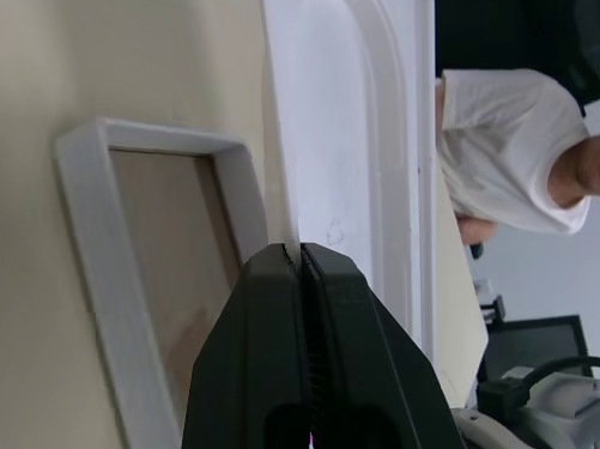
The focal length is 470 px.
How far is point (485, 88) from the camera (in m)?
0.99
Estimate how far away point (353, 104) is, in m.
0.15
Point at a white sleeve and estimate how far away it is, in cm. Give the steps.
Pixel: (482, 97)
Opposite edges: (444, 100), (541, 98)
Size in the image = √((541 − 444)² + (100 − 98)²) = 97 px
Physical size ≈ 19.7 cm
Distance from the camera = focal length × physical size ÷ size in the image = 470 × 19.7 ÷ 97 = 95.5 cm
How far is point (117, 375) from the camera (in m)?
0.16
